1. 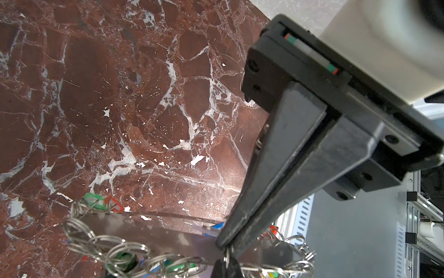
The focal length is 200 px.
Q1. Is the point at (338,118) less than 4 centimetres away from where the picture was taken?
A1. No.

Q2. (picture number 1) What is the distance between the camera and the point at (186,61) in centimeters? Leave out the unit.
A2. 41

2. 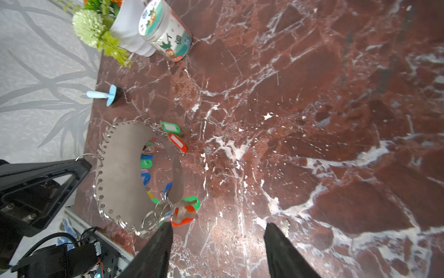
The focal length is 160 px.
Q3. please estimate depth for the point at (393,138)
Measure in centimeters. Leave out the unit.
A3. 18

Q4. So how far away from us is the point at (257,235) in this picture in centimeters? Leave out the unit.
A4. 24

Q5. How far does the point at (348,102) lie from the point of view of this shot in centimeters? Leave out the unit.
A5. 20

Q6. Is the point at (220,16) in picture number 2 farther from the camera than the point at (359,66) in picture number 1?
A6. Yes.

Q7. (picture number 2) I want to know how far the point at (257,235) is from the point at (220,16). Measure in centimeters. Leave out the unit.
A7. 40

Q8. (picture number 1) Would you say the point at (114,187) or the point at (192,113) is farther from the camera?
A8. point at (192,113)

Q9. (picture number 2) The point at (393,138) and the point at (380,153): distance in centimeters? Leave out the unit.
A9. 2

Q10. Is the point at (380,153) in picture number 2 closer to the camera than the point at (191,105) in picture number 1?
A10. Yes.

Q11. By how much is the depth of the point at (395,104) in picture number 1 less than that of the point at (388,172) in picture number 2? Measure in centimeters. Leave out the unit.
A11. 8

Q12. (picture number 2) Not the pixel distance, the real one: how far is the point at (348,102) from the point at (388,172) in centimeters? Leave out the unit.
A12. 9

